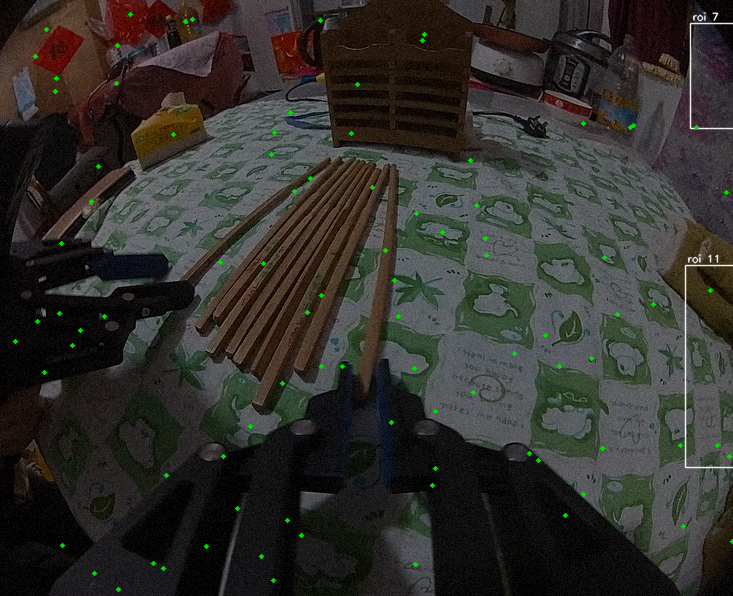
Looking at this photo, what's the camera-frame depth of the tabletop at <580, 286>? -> About 15.1 centimeters from the camera.
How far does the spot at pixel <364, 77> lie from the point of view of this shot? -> 23.0 centimeters or so.
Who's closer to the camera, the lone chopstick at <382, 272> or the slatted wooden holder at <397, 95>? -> The lone chopstick.
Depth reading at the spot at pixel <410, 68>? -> 21.1 centimeters, roughly.
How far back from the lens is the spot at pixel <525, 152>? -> The camera is 28.3 centimeters from the spot at pixel <525, 152>.
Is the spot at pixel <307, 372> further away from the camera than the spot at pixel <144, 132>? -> no
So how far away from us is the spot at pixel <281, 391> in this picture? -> 12.3 centimeters.
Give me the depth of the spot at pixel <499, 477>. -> The depth is 5.7 centimeters.
